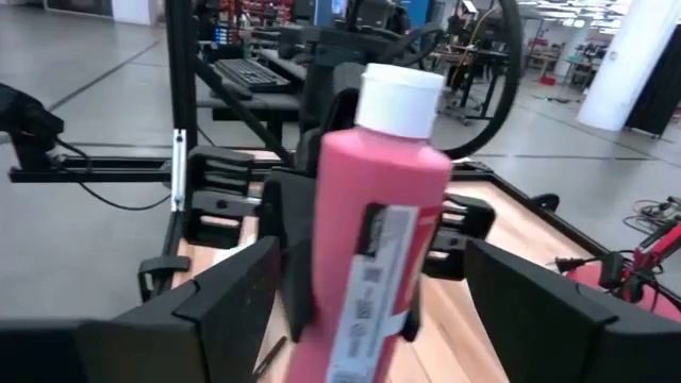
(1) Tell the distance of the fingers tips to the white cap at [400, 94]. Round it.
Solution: Approximately 5 centimetres.
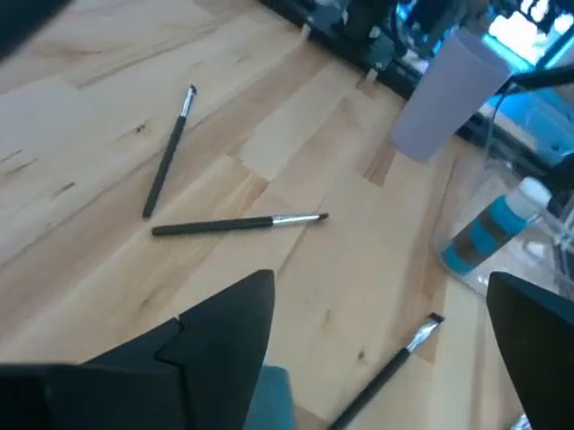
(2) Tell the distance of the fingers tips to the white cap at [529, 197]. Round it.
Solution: Approximately 23 centimetres.
